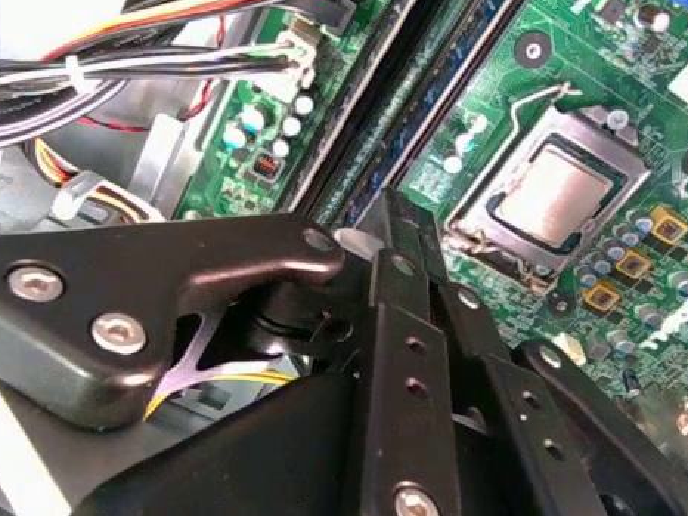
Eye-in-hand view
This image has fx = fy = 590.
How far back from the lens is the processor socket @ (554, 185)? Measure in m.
0.211 m.
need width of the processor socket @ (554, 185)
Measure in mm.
66 mm.
